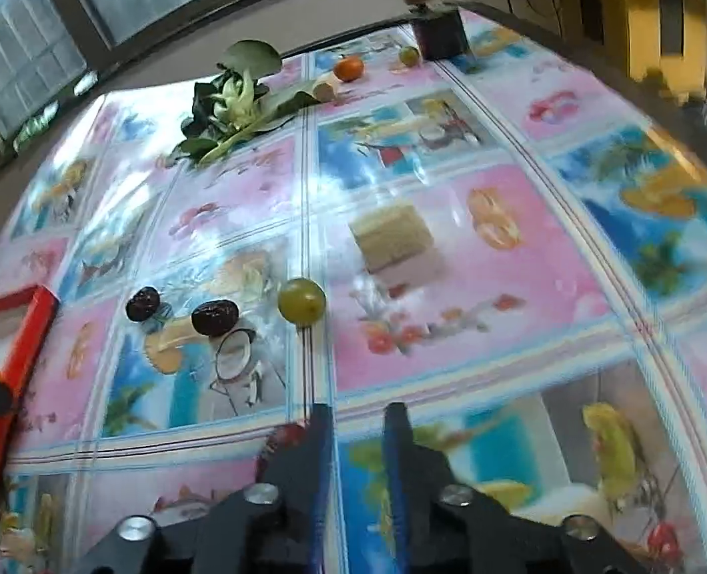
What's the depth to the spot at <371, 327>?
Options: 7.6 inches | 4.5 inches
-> 7.6 inches
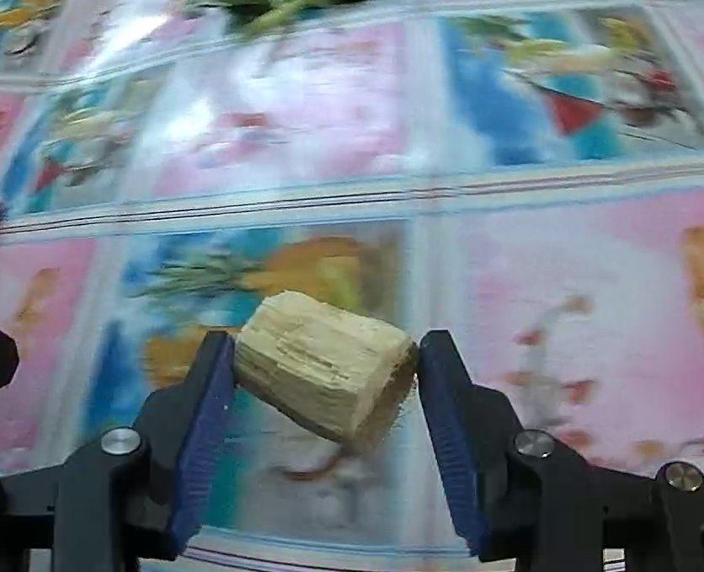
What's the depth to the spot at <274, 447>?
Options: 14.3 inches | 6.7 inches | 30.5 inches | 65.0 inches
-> 6.7 inches
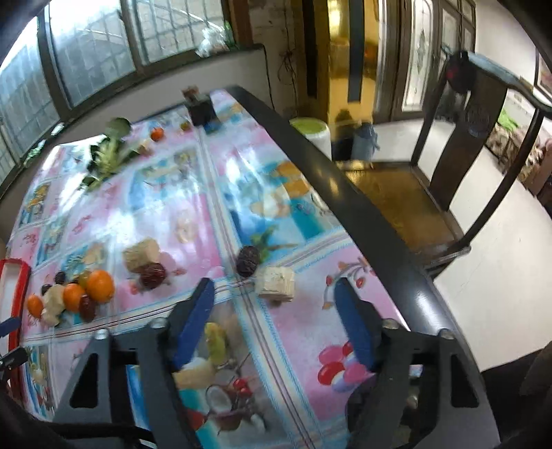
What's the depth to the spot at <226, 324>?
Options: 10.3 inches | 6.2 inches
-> 6.2 inches
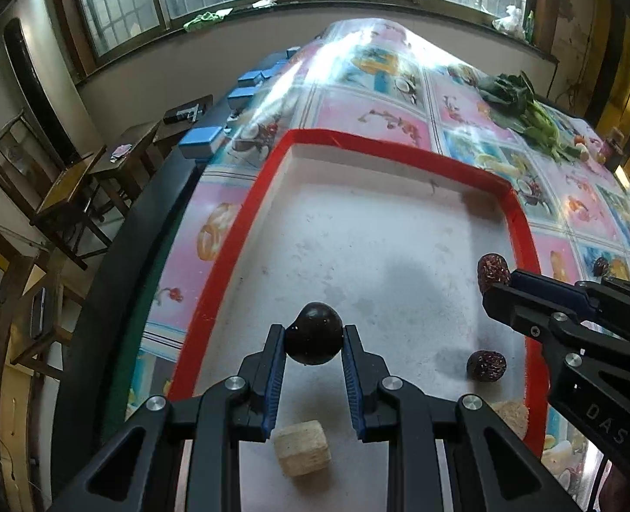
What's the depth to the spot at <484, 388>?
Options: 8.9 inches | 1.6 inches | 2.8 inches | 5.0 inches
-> 5.0 inches
